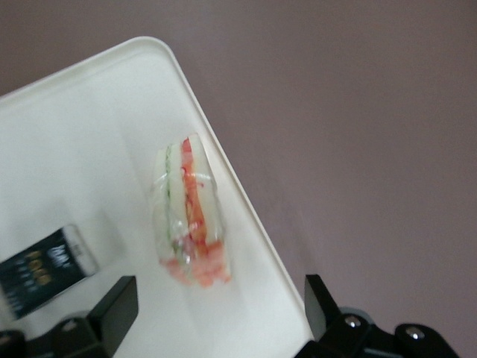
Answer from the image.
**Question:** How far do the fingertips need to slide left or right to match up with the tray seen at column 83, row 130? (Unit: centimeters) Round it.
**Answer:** left by 16 centimeters

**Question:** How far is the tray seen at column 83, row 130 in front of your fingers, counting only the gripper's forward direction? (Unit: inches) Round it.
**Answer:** 6 inches

